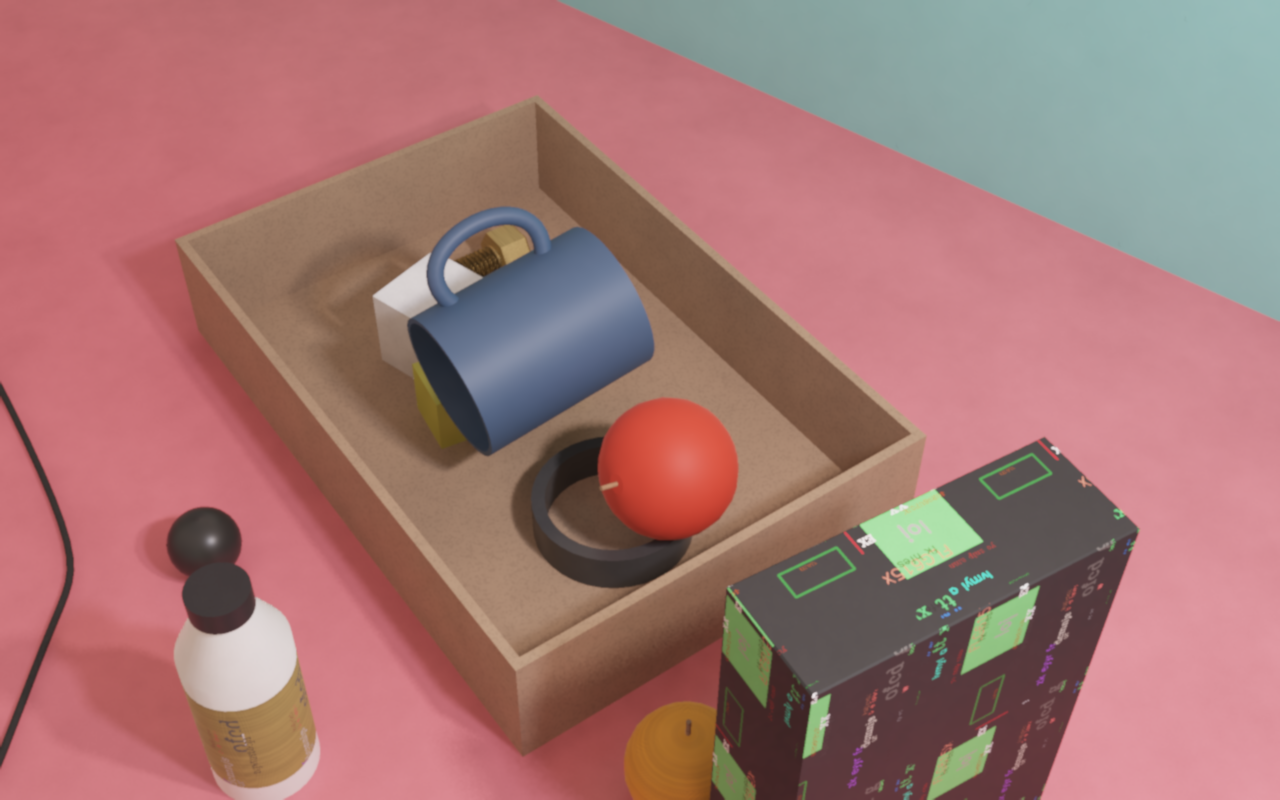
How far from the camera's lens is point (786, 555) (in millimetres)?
834

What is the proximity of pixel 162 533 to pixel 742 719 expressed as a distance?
0.41 meters

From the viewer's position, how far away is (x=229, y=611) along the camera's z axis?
68.7 centimetres

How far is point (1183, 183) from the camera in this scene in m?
1.01

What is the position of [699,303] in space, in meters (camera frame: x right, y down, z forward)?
(0.037, -0.060, 0.985)

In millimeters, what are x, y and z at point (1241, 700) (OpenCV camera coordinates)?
(311, 156, 822)

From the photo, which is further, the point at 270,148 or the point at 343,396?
the point at 270,148

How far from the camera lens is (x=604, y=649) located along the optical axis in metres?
0.78

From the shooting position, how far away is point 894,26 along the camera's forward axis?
1.08m

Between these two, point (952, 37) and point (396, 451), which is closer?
point (396, 451)

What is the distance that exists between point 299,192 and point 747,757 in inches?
19.90

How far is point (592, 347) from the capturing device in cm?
85.3

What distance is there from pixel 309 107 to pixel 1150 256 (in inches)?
23.97

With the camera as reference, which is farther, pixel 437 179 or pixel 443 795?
pixel 437 179

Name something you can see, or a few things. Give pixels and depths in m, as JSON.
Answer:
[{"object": "bottle", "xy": [245, 687], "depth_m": 0.708}, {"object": "ball", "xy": [203, 539], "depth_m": 0.844}]

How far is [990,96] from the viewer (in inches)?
41.94

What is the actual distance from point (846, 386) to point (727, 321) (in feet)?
0.36

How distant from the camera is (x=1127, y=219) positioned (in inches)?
41.44
